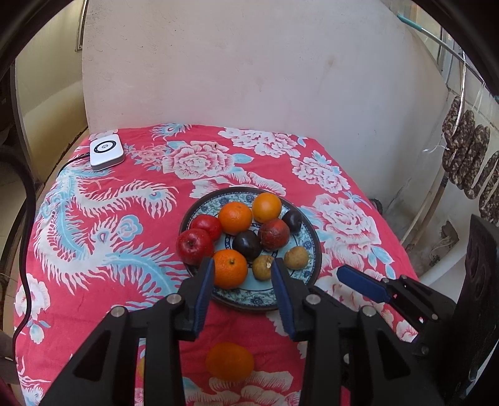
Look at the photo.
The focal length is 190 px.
To fit around the brown fruit at [273, 233], the fingers should spread 1.2in.
By my estimate, the blue-patterned plate is 6.2in from the camera.
The actual distance between the brown fruit at [273, 233] and the orange at [229, 361] is close to 4.7in.
Of the orange at [229, 361] and the brown fruit at [273, 233], the one farther from the camera is the brown fruit.
Measured from the camera, the red floral cloth is 6.8in away.
